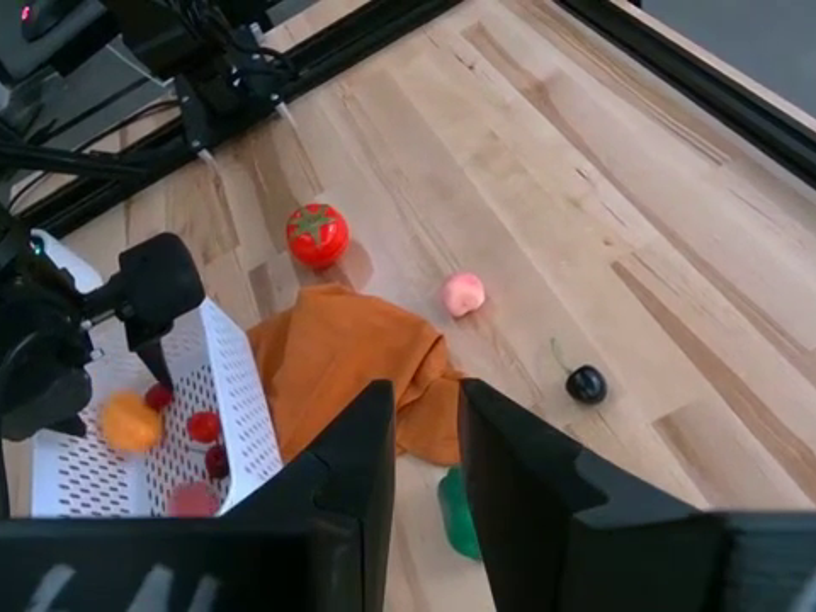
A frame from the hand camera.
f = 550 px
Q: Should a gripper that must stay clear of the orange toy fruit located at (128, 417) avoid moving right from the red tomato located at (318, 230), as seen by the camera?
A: no
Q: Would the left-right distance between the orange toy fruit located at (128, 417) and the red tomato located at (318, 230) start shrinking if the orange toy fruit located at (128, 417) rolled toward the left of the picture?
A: no
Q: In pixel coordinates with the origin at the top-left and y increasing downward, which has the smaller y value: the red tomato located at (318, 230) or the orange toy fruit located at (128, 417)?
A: the red tomato
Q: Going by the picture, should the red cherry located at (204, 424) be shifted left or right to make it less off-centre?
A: right
